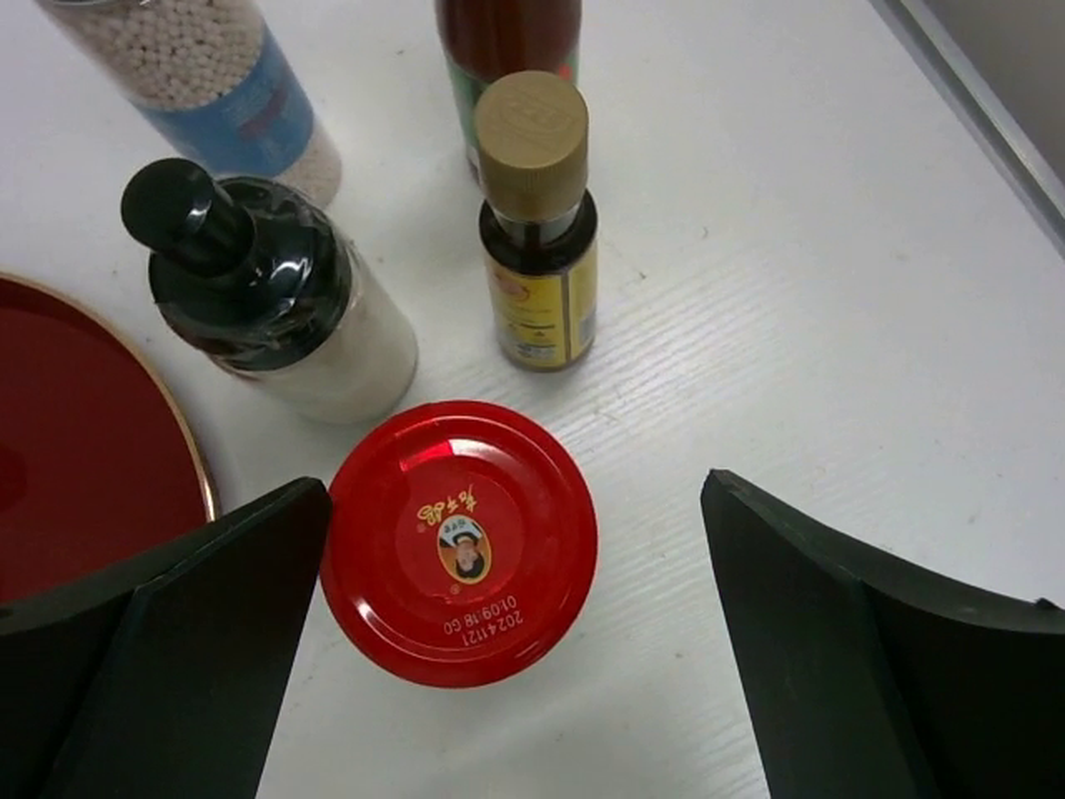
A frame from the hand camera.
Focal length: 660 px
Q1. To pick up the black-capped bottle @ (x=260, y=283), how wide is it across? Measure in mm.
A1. Measured across, the black-capped bottle @ (x=260, y=283) comes to 57 mm.

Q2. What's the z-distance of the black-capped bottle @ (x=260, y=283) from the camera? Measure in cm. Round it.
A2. From the lens, the black-capped bottle @ (x=260, y=283) is about 19 cm away.

